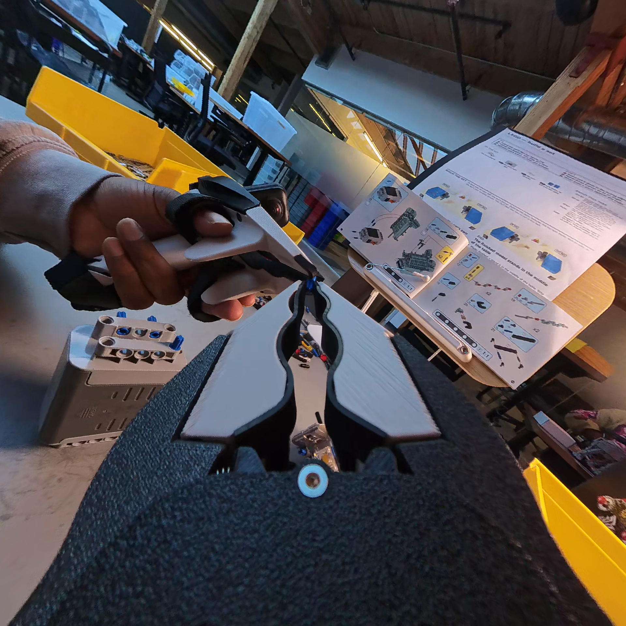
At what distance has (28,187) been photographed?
0.173 metres

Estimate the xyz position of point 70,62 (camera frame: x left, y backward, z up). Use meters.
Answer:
(1.715, -1.860, 1.777)

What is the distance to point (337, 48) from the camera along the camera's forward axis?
4.945m

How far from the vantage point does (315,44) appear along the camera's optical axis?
488.9cm

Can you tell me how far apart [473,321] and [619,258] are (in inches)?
180.87

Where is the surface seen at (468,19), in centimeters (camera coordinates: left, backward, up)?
(-183.9, -310.9, 347.2)

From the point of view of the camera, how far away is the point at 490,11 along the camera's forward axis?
2844 millimetres

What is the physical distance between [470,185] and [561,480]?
171.1 cm

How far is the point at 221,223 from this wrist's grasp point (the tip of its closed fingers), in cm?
7.3

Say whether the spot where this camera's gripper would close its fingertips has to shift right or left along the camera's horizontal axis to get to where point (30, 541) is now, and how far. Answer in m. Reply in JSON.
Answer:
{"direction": "left", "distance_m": 0.135}

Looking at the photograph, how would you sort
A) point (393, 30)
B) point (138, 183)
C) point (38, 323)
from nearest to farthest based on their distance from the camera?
1. point (138, 183)
2. point (38, 323)
3. point (393, 30)

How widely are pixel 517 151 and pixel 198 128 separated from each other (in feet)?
9.943

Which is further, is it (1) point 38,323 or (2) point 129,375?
(1) point 38,323

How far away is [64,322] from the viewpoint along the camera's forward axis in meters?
0.219

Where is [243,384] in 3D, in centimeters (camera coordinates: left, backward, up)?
(2.1, -7.7, -2.1)

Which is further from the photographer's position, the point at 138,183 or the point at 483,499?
the point at 138,183

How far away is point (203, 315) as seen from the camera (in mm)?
192

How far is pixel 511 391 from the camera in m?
3.466

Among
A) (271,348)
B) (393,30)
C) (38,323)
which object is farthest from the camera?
(393,30)

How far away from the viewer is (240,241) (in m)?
0.164

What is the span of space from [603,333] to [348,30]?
6.189m

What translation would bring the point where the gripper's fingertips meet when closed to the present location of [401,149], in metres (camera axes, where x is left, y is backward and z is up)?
(-1.606, -4.595, 2.936)

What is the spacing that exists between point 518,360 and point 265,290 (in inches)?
14.32

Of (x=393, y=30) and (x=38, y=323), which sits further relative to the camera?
(x=393, y=30)

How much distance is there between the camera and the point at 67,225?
17.4cm

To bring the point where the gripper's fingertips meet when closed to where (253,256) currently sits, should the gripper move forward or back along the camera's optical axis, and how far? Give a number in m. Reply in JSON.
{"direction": "forward", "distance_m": 0.038}

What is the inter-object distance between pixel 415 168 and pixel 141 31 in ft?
18.378
